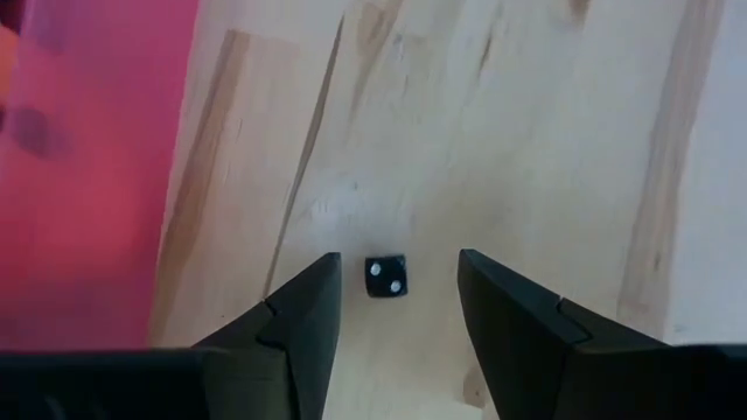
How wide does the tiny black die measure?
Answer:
0.5 inches
